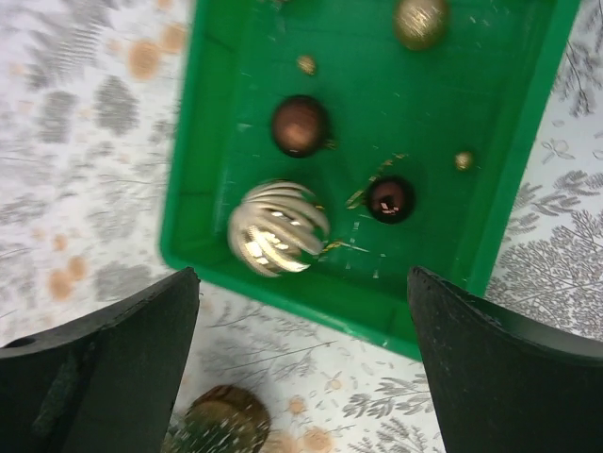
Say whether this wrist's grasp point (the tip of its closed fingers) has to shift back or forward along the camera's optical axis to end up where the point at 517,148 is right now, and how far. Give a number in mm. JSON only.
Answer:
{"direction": "forward", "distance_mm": 60}

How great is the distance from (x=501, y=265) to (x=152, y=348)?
25.7 cm

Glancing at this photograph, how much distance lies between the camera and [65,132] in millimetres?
414

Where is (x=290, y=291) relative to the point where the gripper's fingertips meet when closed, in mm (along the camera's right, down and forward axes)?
(-9, 27, 134)

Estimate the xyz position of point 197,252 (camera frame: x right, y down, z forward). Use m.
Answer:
(-0.094, 0.019, 0.323)

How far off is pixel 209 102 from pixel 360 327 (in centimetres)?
21.3

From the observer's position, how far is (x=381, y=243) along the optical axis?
303mm

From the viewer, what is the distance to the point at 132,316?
0.309ft

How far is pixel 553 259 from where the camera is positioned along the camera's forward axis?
263mm

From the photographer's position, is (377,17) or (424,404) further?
(424,404)

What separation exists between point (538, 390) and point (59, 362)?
8.6 cm

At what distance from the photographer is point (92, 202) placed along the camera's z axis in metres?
0.412

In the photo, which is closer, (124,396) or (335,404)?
(124,396)

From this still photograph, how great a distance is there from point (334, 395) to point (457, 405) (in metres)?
0.257

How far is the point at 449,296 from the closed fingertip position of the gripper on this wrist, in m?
0.061

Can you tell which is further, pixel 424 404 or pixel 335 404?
pixel 335 404

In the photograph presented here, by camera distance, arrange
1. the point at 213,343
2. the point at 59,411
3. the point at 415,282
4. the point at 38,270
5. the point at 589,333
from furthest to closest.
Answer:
1. the point at 38,270
2. the point at 213,343
3. the point at 589,333
4. the point at 415,282
5. the point at 59,411

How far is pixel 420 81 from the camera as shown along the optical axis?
277mm

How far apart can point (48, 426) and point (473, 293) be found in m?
0.224

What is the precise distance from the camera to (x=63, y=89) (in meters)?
0.408

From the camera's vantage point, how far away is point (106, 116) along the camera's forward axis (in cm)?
39.1

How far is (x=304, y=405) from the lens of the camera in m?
0.348

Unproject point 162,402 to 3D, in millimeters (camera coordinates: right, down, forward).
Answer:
(-44, 52, 112)

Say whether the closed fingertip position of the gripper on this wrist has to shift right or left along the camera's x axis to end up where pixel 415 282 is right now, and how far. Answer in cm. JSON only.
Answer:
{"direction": "right", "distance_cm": 4.4}

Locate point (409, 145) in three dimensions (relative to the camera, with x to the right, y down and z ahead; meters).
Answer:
(0.081, -0.066, 0.286)

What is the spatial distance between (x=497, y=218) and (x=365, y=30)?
0.178 meters

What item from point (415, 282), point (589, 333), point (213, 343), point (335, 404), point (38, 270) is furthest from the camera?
point (38, 270)
